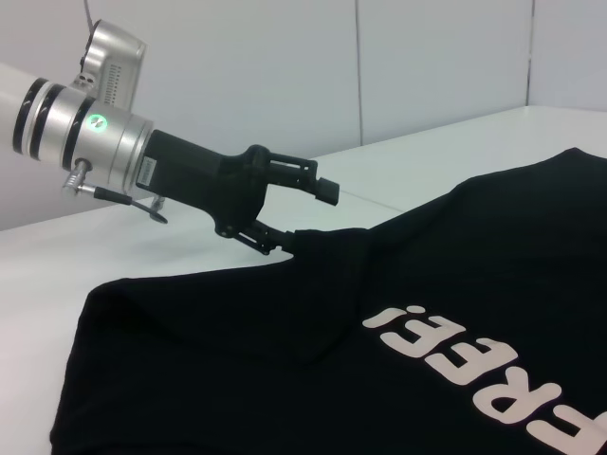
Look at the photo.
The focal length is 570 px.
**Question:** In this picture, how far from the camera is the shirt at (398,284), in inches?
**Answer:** Approximately 18.2 inches.

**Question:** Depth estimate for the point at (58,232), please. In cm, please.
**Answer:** Around 66.7 centimetres.

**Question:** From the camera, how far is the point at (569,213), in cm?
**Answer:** Roughly 57.8 centimetres from the viewpoint.

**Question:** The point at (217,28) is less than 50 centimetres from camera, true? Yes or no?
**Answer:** No.

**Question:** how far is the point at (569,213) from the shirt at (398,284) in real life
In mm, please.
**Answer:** approx 228 millimetres

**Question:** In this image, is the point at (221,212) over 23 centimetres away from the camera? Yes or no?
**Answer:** Yes.

